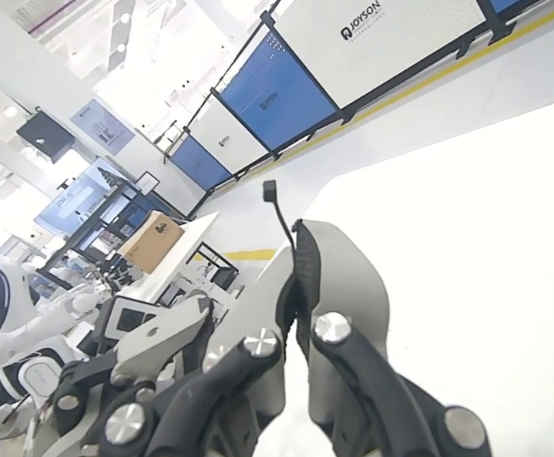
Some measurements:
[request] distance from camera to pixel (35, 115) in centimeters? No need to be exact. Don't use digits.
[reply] Three hundred eighty-two centimetres.
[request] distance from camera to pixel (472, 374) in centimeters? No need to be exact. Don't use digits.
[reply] Twenty-three centimetres.
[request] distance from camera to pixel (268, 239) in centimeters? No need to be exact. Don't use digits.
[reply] Two hundred eighty-one centimetres.
